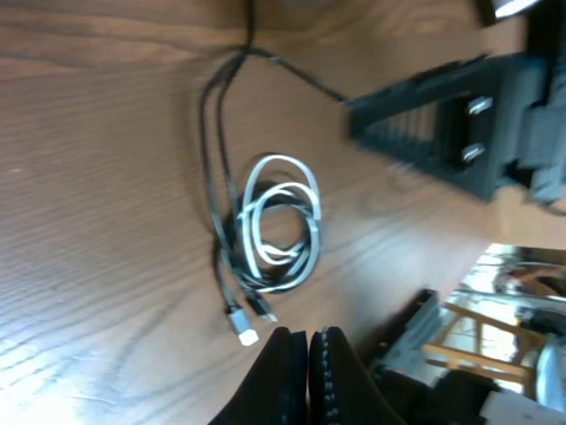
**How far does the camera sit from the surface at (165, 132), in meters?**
0.308 meters

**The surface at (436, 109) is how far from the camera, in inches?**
7.0 inches

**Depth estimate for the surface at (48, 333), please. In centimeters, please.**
26.1 centimeters

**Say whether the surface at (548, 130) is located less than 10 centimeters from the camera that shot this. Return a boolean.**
false

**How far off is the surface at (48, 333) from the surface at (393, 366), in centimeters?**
40.4 centimeters

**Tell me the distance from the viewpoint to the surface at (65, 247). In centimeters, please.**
26.5 centimeters

